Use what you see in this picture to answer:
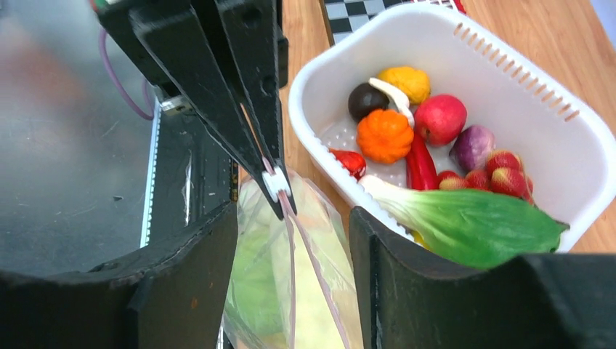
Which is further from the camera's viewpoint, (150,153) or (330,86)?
(150,153)

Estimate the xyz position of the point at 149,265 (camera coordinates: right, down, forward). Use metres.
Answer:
(-0.039, 0.023, 0.078)

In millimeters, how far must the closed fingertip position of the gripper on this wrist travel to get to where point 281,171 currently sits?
24

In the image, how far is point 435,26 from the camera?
43.1cm

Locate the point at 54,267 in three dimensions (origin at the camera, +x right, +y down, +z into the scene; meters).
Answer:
(-0.352, 0.133, 0.433)

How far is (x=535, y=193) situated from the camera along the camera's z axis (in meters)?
0.397

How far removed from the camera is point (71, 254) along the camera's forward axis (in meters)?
0.440

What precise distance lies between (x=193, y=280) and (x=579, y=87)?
72.7 centimetres

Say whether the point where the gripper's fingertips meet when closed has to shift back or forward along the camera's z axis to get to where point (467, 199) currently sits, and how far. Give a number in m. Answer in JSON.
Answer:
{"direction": "forward", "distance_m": 0.191}

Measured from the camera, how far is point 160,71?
0.456 ft

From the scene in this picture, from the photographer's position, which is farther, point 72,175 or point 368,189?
point 72,175

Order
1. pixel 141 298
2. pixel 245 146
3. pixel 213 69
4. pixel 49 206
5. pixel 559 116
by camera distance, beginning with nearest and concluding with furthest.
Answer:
pixel 141 298
pixel 213 69
pixel 245 146
pixel 559 116
pixel 49 206

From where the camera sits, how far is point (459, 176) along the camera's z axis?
44.1 centimetres

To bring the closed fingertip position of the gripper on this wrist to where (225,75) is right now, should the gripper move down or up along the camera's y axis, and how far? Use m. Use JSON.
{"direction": "up", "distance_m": 0.060}

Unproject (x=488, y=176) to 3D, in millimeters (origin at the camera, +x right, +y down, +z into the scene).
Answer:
(242, 5, 407)

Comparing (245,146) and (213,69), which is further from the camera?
(245,146)

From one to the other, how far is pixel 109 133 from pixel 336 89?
376 millimetres

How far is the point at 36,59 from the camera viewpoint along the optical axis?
1.835 ft

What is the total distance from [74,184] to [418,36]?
565 millimetres

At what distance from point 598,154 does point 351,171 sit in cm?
28.2

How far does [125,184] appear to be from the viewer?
47.7 centimetres

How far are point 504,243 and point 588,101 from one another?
449 mm

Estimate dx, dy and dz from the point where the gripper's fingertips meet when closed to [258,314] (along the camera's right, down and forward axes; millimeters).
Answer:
(-33, 101, 113)

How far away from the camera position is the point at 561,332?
3.0cm

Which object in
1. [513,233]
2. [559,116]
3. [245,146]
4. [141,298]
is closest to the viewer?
[141,298]

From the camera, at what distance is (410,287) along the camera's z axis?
0.061m
